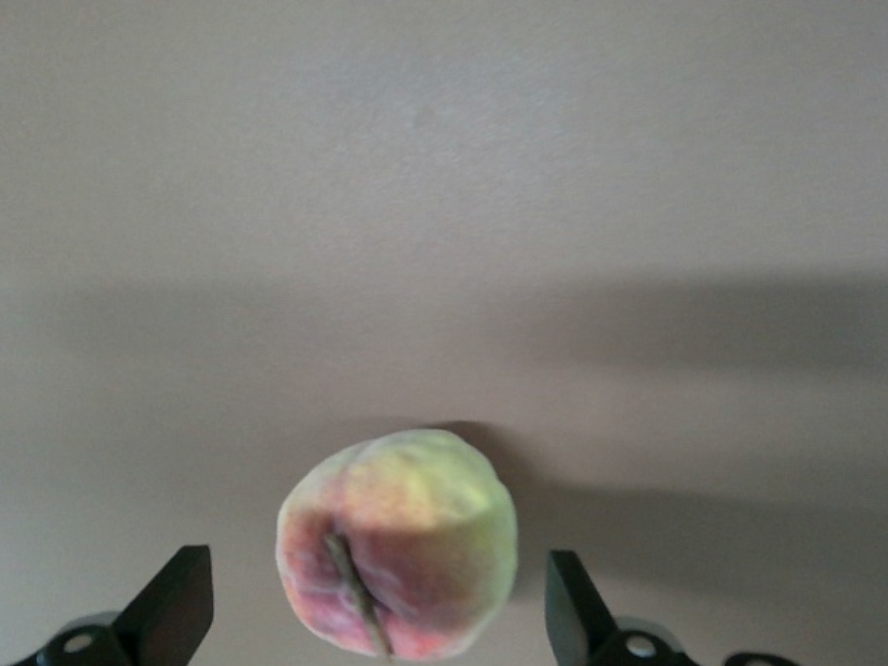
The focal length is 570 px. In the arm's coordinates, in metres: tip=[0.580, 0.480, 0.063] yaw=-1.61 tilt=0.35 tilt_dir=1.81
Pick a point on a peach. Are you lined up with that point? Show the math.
Peach: pixel (399, 559)
Going straight down, the gripper lands at: (383, 562)
Error right in the image ~ 0.005 m
Error up in the image ~ 0.001 m
Image right, in the arm's axes = (cos(yaw), sin(yaw)) = (cos(-1.61), sin(-1.61)) = (-0.039, -0.999)
Image up, in the arm's axes = (-sin(yaw), cos(yaw)) = (0.999, -0.039)
Move = error right * image right + error up * image up = 0.005 * (-0.039, -0.999) + 0.001 * (0.999, -0.039) = (0.001, -0.005) m
New position = tip + move = (0.580, 0.480) + (0.001, -0.005) = (0.581, 0.475) m
Distance to move = sqrt(0.001**2 + (-0.005)**2) = 0.005 m
Lined up (within 0.02 m)? 0.005 < 0.02, so yes
